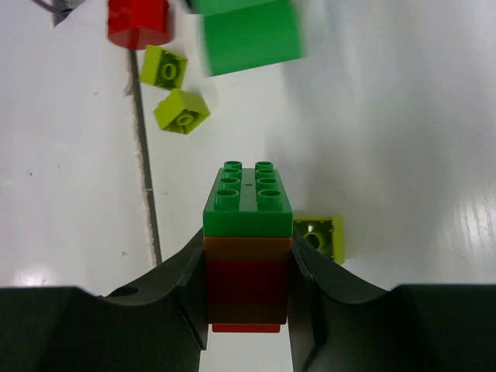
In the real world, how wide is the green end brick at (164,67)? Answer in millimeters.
35 millimeters

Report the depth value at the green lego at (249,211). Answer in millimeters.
104 millimeters

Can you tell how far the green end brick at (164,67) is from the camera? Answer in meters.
0.257 meters

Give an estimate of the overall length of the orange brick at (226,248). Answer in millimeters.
31 millimeters

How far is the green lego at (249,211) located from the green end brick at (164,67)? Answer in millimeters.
202 millimeters

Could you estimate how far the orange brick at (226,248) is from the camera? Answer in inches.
4.2 inches

